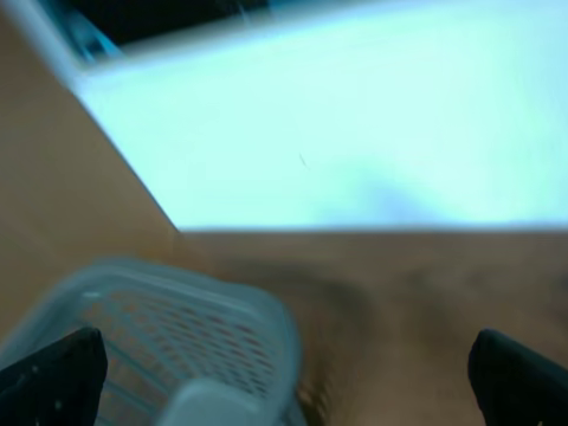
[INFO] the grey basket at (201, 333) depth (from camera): 43 centimetres
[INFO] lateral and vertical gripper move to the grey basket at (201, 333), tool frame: 9 centimetres left and 24 centimetres down
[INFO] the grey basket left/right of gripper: Left
